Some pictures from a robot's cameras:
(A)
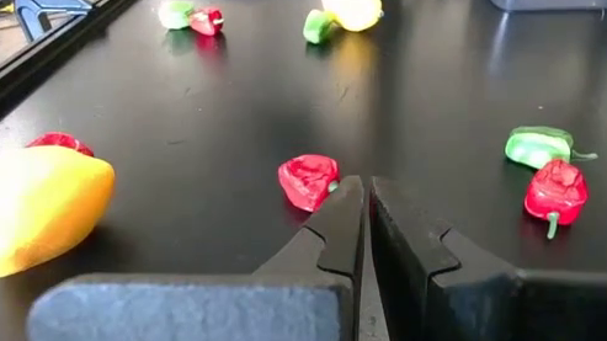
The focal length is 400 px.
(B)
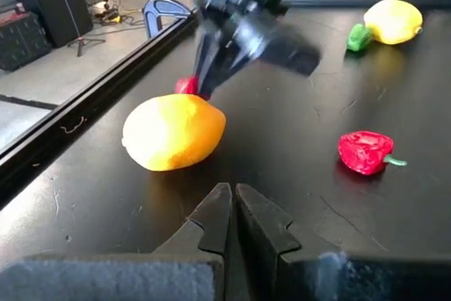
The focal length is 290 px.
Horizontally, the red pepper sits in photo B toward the right.
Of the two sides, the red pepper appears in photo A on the right.
